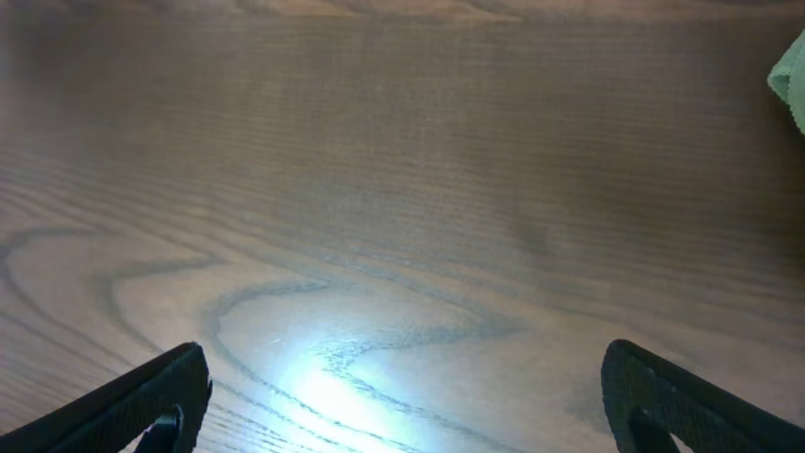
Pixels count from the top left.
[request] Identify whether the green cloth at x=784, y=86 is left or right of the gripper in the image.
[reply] right
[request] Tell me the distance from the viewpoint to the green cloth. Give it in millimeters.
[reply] 205
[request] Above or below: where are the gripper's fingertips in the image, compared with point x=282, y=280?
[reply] below
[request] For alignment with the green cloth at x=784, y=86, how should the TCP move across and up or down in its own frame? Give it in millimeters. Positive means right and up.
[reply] 194, 50
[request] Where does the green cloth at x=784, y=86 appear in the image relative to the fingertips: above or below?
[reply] above
